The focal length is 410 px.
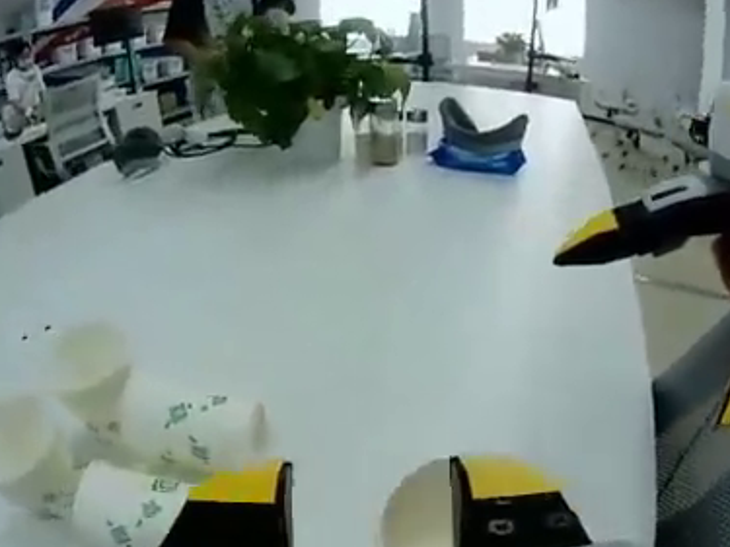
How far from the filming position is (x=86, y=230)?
0.59 metres

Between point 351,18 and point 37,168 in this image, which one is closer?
point 351,18

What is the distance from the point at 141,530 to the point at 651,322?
1.95 m

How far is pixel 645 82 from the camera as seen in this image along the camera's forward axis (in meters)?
3.93

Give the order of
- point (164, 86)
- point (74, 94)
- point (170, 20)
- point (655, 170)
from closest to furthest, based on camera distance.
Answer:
1. point (170, 20)
2. point (74, 94)
3. point (655, 170)
4. point (164, 86)

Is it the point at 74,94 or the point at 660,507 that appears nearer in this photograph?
the point at 660,507

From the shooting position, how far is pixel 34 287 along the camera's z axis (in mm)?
447

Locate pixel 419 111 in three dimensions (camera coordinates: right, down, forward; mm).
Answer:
(110, -326, 781)

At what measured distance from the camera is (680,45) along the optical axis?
3449 mm

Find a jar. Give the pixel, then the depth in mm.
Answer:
(386, 139), 748 mm

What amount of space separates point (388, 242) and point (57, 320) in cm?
42.5

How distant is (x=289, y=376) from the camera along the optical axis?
0.33 metres

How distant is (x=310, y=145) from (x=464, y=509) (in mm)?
753

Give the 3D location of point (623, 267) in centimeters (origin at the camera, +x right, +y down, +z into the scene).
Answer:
(32.9, -0.6, 44.8)

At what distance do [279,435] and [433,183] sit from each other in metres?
0.51

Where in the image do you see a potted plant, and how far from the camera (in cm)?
[298,74], 61.5 cm

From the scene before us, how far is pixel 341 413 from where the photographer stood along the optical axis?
0.972ft

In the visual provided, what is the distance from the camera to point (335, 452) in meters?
0.27

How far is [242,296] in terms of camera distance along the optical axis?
42.3 centimetres
